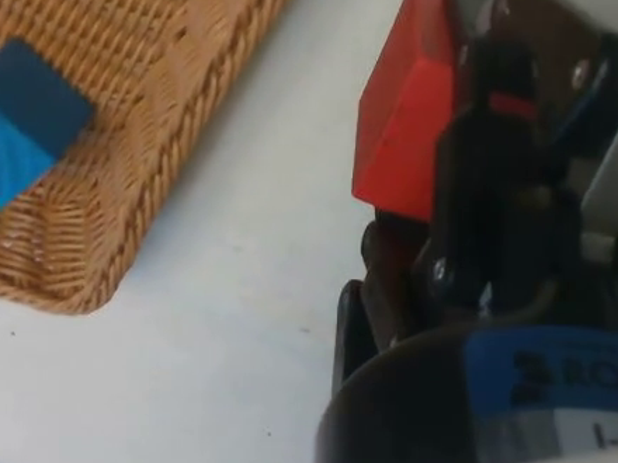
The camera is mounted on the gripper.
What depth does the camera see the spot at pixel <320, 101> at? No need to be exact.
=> 41 cm or so.
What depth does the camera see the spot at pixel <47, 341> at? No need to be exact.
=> 57 cm or so.
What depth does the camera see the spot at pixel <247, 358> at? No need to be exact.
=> 54 cm or so.
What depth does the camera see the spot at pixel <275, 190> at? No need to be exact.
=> 45 cm or so.
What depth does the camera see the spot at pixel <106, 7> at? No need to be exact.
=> 38 cm or so.
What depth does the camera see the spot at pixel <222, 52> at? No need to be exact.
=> 33 cm or so.
